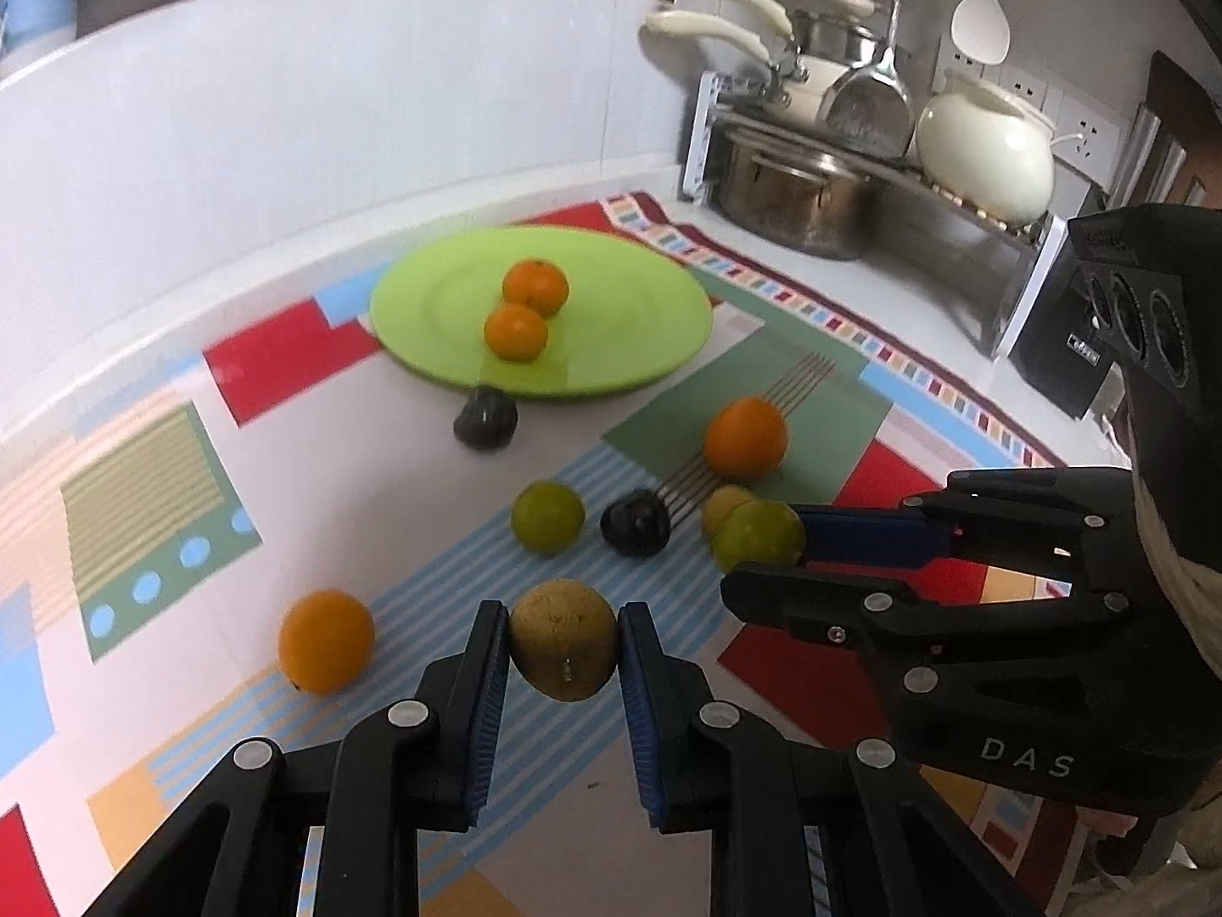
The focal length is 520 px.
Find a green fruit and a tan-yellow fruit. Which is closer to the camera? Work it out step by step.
Green fruit: at (548, 516), depth ≈ 19.5 cm
Tan-yellow fruit: at (565, 649), depth ≈ 10.6 cm
Comparison: 10.6 < 19.5
Closer: tan-yellow fruit
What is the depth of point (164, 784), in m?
0.12
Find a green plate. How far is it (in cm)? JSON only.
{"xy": [637, 342], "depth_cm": 29.7}
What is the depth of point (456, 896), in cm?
11.9
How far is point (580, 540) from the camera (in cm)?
21.3
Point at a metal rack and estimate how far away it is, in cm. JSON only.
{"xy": [866, 164], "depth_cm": 35.8}
